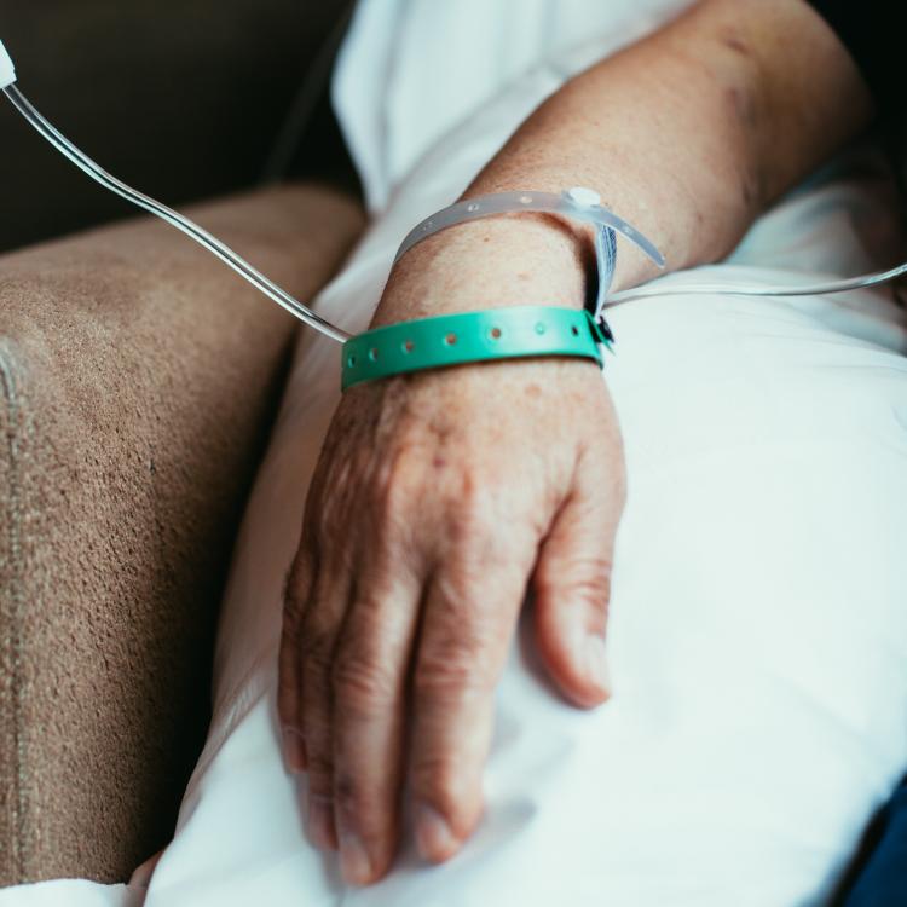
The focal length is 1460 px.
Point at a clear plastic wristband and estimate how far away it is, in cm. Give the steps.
Location: (547, 203)
Edges: (426, 218), (663, 256)
Apparent size = sqrt((663 - 426)^2 + (256 - 218)^2) = 240 px
Physical size ≈ 7.4 cm
Depth = focal length * physical size / apparent size = 1460 * 7.4 / 240 = 45.0 cm
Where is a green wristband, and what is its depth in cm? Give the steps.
Location: (472, 340)
Edges: (341, 354), (598, 325)
Apparent size = sqrt((598 - 341)^2 + (354 - 325)^2) = 259 px
Physical size ≈ 7.2 cm
Depth = focal length * physical size / apparent size = 1460 * 7.2 / 259 = 40.6 cm
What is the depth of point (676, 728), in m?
0.379
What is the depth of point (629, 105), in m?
0.541
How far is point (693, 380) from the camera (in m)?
0.441
